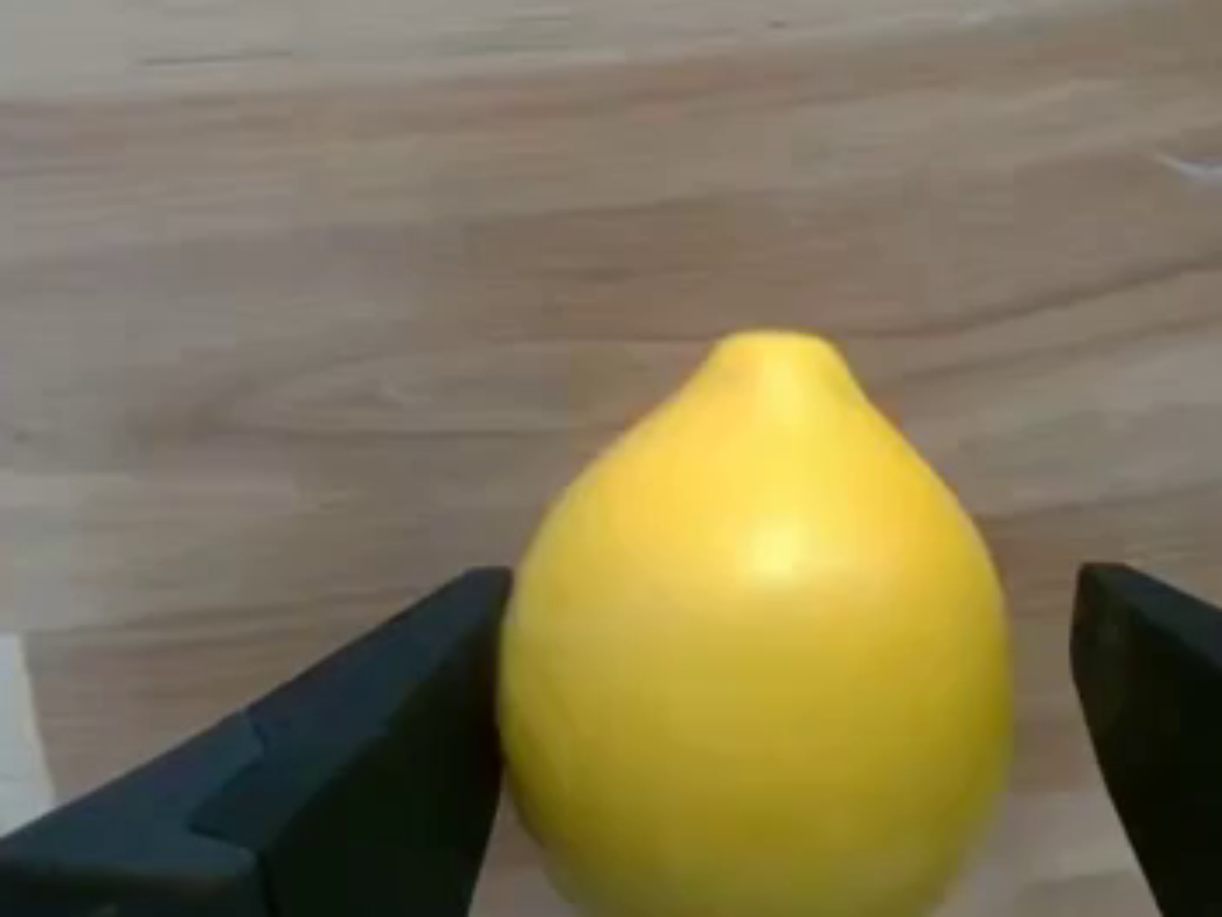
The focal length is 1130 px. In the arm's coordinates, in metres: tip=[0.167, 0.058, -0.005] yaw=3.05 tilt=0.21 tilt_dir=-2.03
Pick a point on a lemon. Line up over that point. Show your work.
Lemon: pixel (758, 661)
Where the gripper would land: (807, 614)
Error right in the picture ≈ -0.008 m
Error up in the picture ≈ 0.005 m (measured in the arm's xy plane; from this camera angle, the point appears below the landing spot)
Picture right, in the arm's axes = (cos(yaw), sin(yaw)) = (cos(3.05), sin(3.05)) = (-0.996, 0.091)
Picture up, in the arm's axes = (-sin(yaw), cos(yaw)) = (-0.091, -0.996)
Move = error right × picture right + error up × picture up = -0.008 × (-0.996, 0.091) + 0.005 × (-0.091, -0.996) = (0.008, -0.006) m
Goal = tip + move = (0.167, 0.058) + (0.008, -0.006) = (0.175, 0.052) m
Distance to move = √(0.008² + (-0.006)²) = 0.010 m
Lined up before the move (within 0.02 m)? 0.010 < 0.02, so yes
